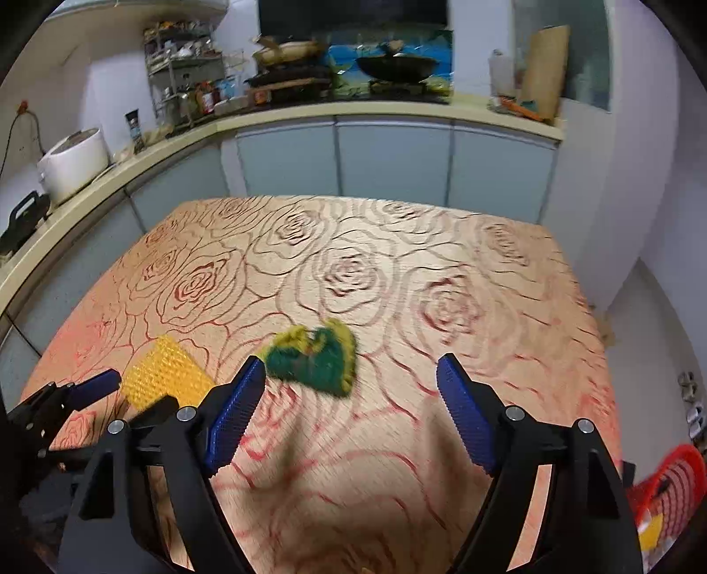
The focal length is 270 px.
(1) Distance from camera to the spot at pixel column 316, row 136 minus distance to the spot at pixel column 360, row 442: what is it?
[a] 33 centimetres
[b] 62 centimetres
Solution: b
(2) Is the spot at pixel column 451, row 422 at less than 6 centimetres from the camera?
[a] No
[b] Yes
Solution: a
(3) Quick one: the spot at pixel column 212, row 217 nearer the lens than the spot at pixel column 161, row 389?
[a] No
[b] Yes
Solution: a
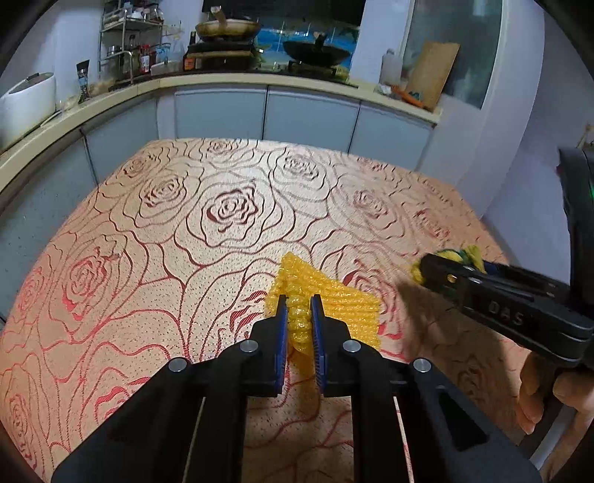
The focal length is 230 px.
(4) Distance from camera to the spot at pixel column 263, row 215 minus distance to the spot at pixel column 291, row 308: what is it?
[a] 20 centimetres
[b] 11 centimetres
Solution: b
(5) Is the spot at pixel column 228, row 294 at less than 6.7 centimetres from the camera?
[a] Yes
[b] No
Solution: b
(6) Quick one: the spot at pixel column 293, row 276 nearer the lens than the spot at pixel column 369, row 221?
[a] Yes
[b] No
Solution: a
